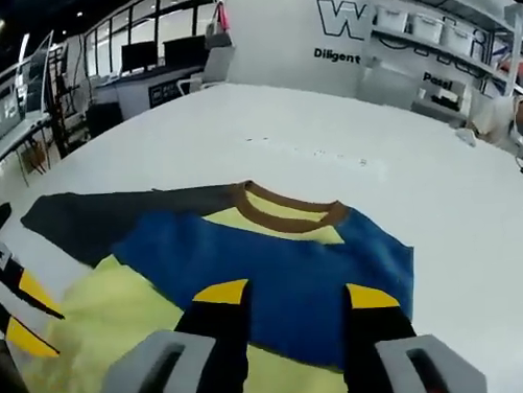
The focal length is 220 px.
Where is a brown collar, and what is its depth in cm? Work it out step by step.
Location: (336, 210)
Opposite edges: (234, 199), (337, 223)
Size in the image = sqrt((337 - 234)^2 + (223 - 199)^2) = 106 px
True size: about 13.2 cm
Depth = focal length * true size / size in the image = 220 * 13.2 / 106 = 27.4 cm
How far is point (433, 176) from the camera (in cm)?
38.6
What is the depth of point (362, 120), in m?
0.624
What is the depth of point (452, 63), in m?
1.748
